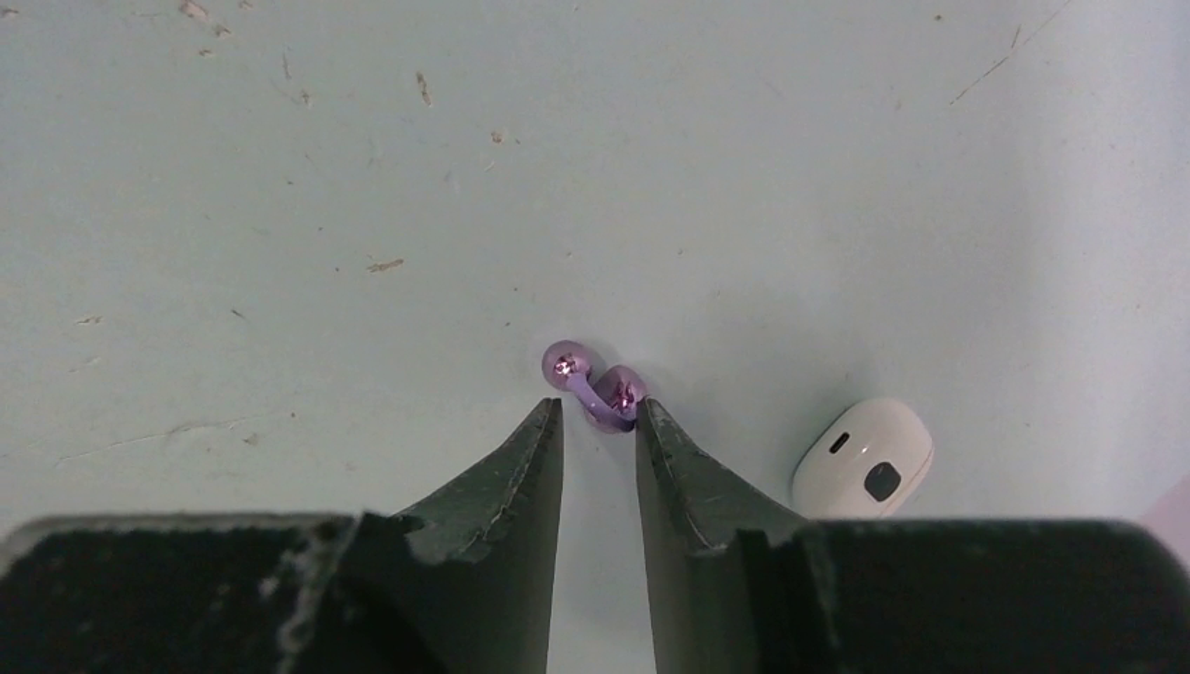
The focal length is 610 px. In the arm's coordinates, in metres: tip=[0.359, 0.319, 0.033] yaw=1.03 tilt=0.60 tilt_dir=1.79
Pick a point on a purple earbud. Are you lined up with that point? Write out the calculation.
Purple earbud: at (609, 399)
Spot straight below the gripper: (575, 383)
Gap right in the image ≈ 0.011 m
Gap up in the image ≈ -0.009 m
Image right, in the arm's axes = (cos(yaw), sin(yaw)) = (cos(1.03), sin(1.03)) = (0.515, 0.857)
Image up, in the arm's axes = (-sin(yaw), cos(yaw)) = (-0.857, 0.515)
Move = gap right × image right + gap up × image up = 0.011 × (0.515, 0.857) + (-0.009) × (-0.857, 0.515) = (0.013, 0.005) m
Goal = tip + move = (0.359, 0.319) + (0.013, 0.005) = (0.372, 0.324) m
Distance to move = √(0.013² + 0.005²) = 0.014 m
Lined up (within 0.02 m)? 0.014 < 0.02, so yes
